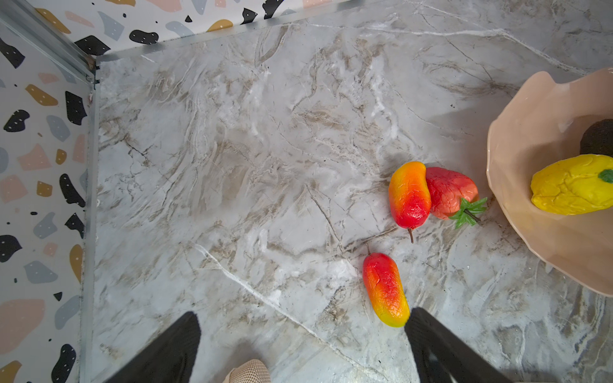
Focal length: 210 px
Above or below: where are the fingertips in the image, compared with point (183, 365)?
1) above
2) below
1)

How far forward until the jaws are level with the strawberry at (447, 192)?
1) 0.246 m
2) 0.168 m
2)

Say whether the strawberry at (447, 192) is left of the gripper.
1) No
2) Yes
1)

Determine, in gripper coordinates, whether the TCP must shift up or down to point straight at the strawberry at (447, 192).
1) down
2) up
1)

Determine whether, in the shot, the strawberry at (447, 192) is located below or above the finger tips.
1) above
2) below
1)

